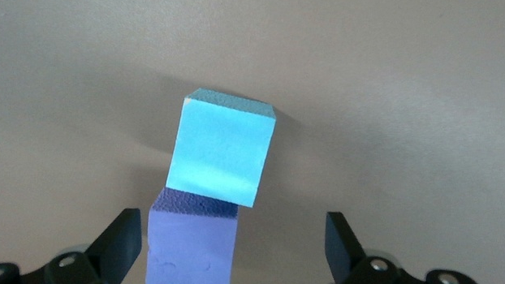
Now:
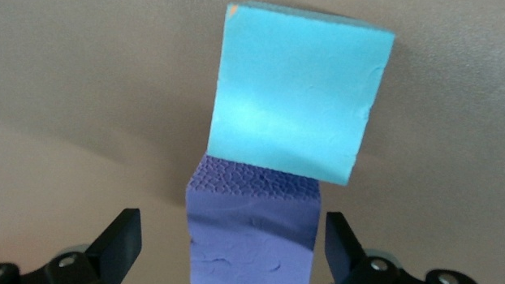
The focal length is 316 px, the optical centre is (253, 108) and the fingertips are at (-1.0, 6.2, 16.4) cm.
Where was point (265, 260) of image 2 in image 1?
[200, 263]
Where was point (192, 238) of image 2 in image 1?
[150, 247]
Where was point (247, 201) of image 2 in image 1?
[190, 218]
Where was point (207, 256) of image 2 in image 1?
[159, 261]
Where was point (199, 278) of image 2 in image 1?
[152, 279]
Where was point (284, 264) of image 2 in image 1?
[213, 265]
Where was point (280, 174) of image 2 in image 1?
[212, 202]
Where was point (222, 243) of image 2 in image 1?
[171, 250]
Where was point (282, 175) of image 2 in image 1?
[213, 202]
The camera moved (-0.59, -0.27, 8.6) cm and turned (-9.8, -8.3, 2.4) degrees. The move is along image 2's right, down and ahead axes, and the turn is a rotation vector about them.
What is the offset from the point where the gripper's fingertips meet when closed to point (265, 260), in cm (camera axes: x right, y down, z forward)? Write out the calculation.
In image 1: (200, 263)
Lens distortion: small
With the camera's turn undone = (200, 263) rotated by (9.8, 8.3, -2.4) degrees = (253, 200)
Disparity in y = 200 - 260 = -60 px
Pixels from centre = 200 - 108 = 92 px
Depth = (focal length · move down - pixels from centre · move ahead) / disparity = (316 · (-0.27) - 92 · 8.6) / (-60) = (-85.32 - 791.2) / (-60) = -876.52 / (-60) = 14.6 cm
Right of the camera = (x - centre x) · depth / focal length = (265 - 253) · 14.6 / 316 = 0.6 cm
Down from the camera = (y - centre y) · depth / focal length = (260 - 108) · 14.6 / 316 = 7.0 cm
Offset = (right, down, depth) - fingertips = (0.6, 7.0, 14.6) - (-1.0, 6.2, 16.4) = (1.6, 0.8, -1.8) cm
Is that point where the fingertips would close? yes
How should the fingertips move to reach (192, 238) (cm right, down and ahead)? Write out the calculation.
In image 1: (150, 247)
Lens distortion: small
With the camera's turn undone = (150, 247) rotated by (9.8, 8.3, -2.4) degrees = (207, 186)
Disparity in y = 186 - 238 = -52 px
Pixels from centre = 186 - 108 = 78 px
Depth = (focal length · move down - pixels from centre · move ahead) / disparity = (316 · (-0.27) - 78 · 8.6) / (-52) = (-85.32 - 670.8) / (-52) = -756.12 / (-52) = 14.5 cm
Right of the camera = (x - centre x) · depth / focal length = (192 - 253) · 14.5 / 316 = -2.8 cm
Down from the camera = (y - centre y) · depth / focal length = (238 - 108) · 14.5 / 316 = 6.0 cm
Offset = (right, down, depth) - fingertips = (-2.8, 6.0, 14.5) - (-1.0, 6.2, 16.4) = (-1.8, -0.2, -1.9) cm
Is that point where the fingertips would close? yes
